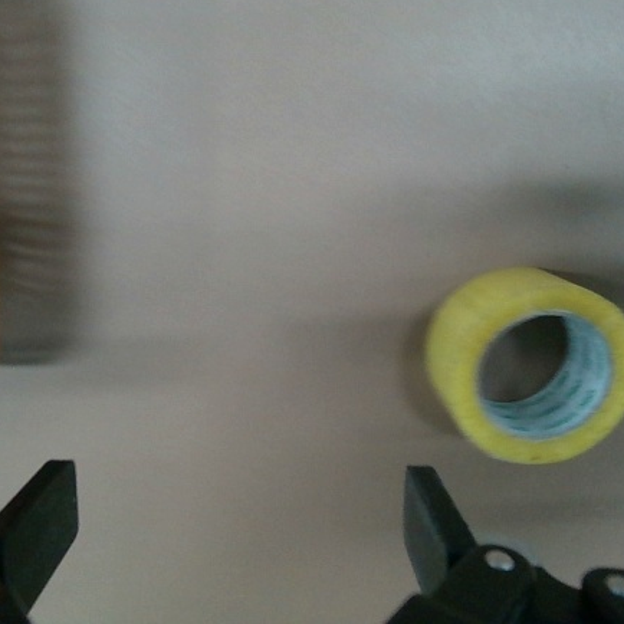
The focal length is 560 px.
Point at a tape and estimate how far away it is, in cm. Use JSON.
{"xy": [557, 423], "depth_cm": 33.0}
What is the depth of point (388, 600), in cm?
40.5
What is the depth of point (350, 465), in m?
0.379
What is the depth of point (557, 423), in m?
0.330
